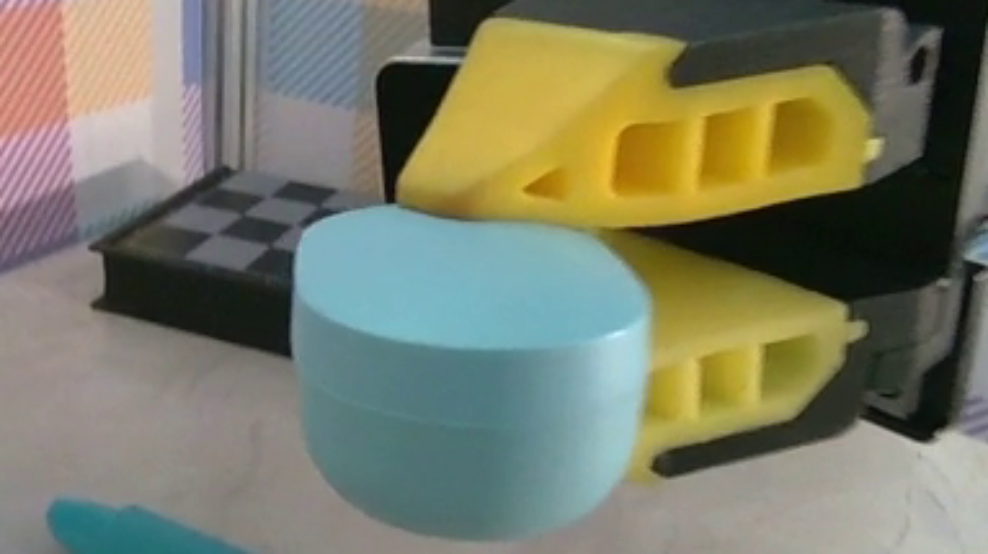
- Find the depth of the light blue charging case at pixel 470,354. No need to be exact. Spell it out.
- Ninety-nine millimetres.
- Not the length, the width: how wide is the light blue charging case at pixel 470,354? No need to be exact. Spell it out.
- Thirty-eight millimetres.
